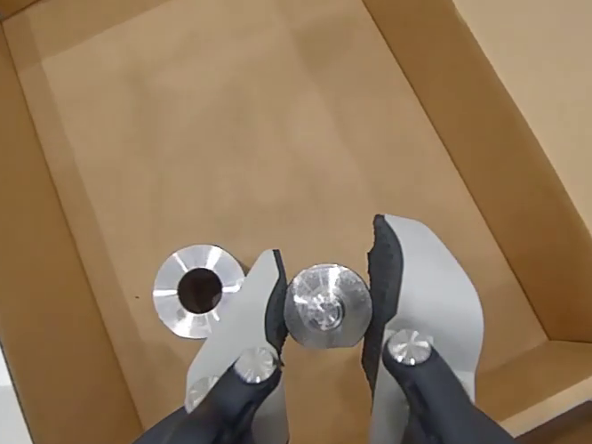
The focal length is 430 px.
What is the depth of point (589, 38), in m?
0.19
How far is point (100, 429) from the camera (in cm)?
18.2
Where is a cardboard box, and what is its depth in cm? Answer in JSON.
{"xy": [466, 24], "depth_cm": 16.9}
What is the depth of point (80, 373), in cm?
18.6
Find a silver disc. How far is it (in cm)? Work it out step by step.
Position in the image: (197, 281)
Endpoints: (168, 327), (220, 247)
Span in the image = √((220 - 168)² + (327 - 247)²) = 95 px
Real span ≈ 3.7 cm
Distance from the camera = focal length × real span / span in the image = 430 × 3.7 / 95 = 16.7 cm
